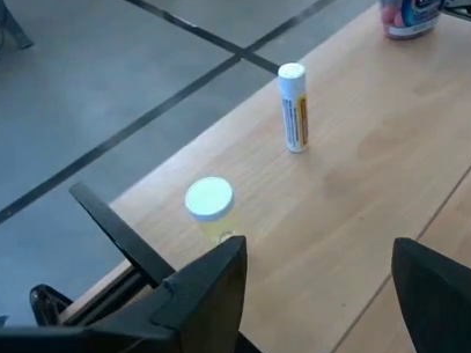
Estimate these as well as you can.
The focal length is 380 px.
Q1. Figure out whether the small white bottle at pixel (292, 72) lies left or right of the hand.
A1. Left.

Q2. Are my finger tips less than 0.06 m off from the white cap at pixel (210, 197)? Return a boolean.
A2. False

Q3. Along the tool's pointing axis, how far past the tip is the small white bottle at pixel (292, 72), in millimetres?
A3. 167 mm.

